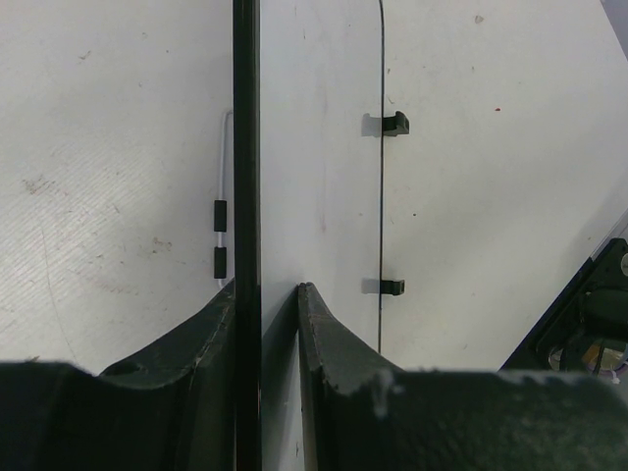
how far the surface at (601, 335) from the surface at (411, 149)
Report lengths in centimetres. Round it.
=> About 33 centimeters apart.
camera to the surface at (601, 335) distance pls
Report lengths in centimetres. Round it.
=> Somewhere near 52 centimeters.
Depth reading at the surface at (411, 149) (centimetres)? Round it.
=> Somewhere near 43 centimeters.
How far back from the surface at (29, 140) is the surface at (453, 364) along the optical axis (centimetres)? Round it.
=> The gap is 17 centimeters.
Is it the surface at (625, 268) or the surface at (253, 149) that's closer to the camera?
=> The surface at (253, 149), by the look of it.
